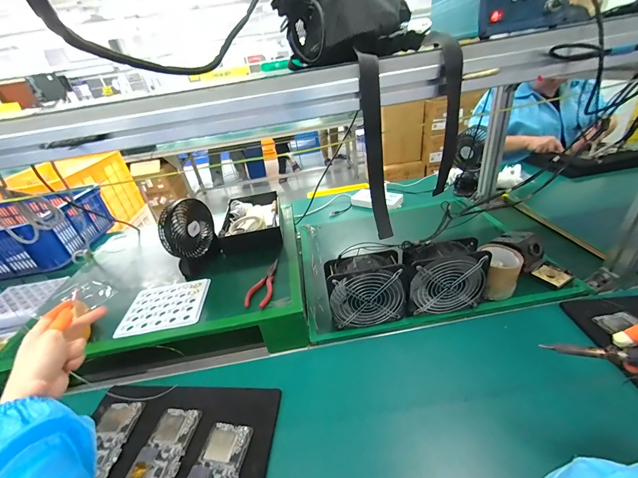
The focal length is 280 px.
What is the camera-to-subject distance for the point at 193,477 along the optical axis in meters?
0.403

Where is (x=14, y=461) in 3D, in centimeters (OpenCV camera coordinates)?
(-27.4, 20.1, 25.0)

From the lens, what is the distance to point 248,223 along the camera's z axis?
0.786 metres

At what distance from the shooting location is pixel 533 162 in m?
1.127

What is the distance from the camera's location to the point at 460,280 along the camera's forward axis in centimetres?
52.8

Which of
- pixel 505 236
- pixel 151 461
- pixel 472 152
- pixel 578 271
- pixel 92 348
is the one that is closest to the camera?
pixel 151 461

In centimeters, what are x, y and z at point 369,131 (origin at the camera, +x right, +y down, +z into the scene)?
(7.3, -15.3, 39.7)

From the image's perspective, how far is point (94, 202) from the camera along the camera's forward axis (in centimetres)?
115.6

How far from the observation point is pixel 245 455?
418 millimetres

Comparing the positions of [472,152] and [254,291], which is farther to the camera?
[472,152]

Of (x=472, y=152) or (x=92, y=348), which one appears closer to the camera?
(x=92, y=348)

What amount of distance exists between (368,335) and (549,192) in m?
0.989

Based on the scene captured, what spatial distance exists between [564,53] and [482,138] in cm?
59.5

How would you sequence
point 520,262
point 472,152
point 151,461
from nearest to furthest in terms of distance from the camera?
point 151,461, point 520,262, point 472,152

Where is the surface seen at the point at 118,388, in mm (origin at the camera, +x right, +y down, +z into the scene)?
(-397, 296, 551)

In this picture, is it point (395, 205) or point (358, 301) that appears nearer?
point (358, 301)

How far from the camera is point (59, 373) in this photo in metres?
0.346

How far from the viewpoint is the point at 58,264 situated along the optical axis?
959 millimetres

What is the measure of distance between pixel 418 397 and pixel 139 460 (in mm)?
464

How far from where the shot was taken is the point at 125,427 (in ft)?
1.564

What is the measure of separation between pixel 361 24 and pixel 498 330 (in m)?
0.595

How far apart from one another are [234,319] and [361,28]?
53.5 cm

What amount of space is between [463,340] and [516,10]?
55.2 cm
